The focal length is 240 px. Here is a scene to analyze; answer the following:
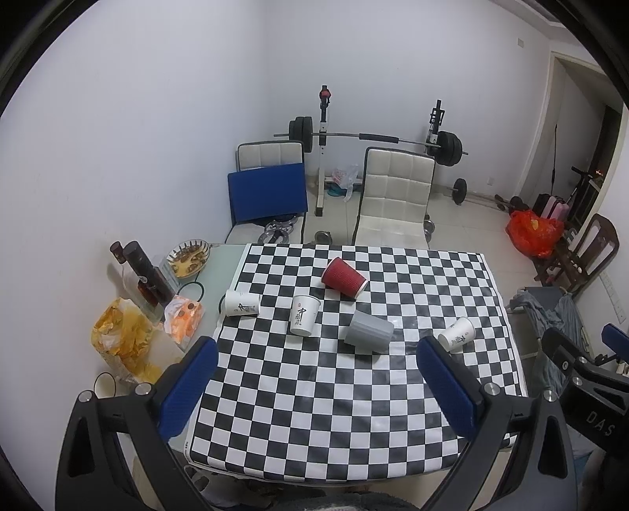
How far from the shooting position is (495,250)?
1.85 m

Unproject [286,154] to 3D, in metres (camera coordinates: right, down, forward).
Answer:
(-0.182, -0.646, 1.263)

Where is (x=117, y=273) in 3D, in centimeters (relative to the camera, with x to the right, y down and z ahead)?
(-54.5, 1.4, 48.9)

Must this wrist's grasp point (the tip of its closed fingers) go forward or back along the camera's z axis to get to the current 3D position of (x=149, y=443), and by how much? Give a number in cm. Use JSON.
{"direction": "back", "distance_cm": 8.5}

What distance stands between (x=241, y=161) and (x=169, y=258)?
81.2 cm

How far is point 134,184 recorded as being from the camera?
0.52m

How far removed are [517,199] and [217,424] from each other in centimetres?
332.6

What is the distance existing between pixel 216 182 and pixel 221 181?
0.193ft

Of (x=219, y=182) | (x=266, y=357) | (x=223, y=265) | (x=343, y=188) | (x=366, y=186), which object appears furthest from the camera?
(x=343, y=188)

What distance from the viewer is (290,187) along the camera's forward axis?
51.89 inches

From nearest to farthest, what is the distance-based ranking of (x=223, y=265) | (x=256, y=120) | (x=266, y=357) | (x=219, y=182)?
1. (x=266, y=357)
2. (x=223, y=265)
3. (x=219, y=182)
4. (x=256, y=120)

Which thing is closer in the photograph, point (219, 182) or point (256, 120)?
point (219, 182)

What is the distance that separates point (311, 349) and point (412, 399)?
0.27m

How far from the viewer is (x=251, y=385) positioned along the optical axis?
496 mm

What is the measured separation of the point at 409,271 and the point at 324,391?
0.44 m

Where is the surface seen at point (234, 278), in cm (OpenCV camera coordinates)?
(-25.5, 2.9, 70.6)

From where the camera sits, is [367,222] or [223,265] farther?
[367,222]

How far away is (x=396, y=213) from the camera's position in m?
1.34

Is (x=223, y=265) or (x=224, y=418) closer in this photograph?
(x=224, y=418)

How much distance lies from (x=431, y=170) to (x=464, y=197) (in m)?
1.49

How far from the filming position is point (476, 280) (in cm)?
69.1

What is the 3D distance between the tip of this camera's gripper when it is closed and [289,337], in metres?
0.48

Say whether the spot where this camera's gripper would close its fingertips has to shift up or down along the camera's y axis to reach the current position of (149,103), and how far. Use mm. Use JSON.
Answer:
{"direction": "up", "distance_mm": 538}

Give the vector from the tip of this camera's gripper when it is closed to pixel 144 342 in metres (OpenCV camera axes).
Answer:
(-0.340, 0.109, 0.237)

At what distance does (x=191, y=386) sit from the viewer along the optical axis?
86 mm

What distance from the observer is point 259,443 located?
15.94 inches

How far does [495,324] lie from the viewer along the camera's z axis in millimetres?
581
